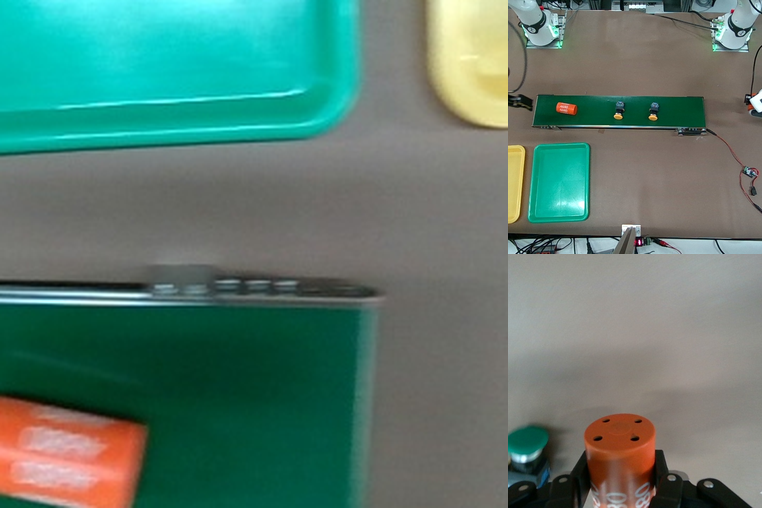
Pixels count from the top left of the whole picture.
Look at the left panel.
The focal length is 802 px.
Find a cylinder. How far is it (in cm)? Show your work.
Pixel: (52, 455)
Edge pixels: (39, 503), (58, 408)
Apparent size = sqrt((58 - 39)**2 + (503 - 408)**2) = 97 px
Real size ~ 4.7 cm
Depth = focal length * real size / apparent size = 802 * 4.7 / 97 = 38.9 cm
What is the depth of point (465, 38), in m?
0.415
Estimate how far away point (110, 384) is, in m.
0.405
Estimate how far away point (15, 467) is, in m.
0.391
